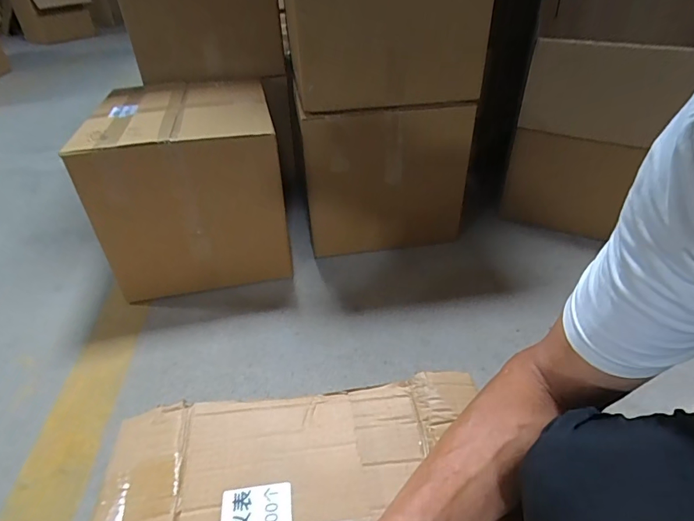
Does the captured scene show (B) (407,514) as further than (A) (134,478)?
No

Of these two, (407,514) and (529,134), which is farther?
(529,134)

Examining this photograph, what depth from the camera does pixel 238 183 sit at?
37.05 inches

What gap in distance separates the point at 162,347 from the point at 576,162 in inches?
53.24

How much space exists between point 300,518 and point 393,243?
3.585 ft

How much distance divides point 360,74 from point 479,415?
0.903m

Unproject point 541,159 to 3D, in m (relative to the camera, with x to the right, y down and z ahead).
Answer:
(0.601, -0.312, 1.301)

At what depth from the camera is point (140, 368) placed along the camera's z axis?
891 mm

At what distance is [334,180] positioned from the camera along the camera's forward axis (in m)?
1.163

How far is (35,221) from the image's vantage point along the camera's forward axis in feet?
4.544

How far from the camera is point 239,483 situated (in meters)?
0.384

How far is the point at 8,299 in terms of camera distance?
1.101 metres

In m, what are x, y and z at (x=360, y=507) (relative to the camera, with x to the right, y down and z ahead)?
(0.012, 0.218, 0.373)

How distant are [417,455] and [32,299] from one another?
44.32 inches

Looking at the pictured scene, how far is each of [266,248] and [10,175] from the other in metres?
1.453

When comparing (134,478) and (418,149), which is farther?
(418,149)

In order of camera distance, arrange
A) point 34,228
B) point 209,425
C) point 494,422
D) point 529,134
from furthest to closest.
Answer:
point 34,228 > point 529,134 > point 209,425 > point 494,422

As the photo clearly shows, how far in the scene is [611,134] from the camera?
4.370ft

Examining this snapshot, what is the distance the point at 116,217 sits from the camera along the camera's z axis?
92.1 centimetres

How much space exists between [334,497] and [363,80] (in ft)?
3.240

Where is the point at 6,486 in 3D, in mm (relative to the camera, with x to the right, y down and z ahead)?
(-571, 379, 706)

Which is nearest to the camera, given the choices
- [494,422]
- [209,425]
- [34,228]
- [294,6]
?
[494,422]

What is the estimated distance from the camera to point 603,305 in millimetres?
312
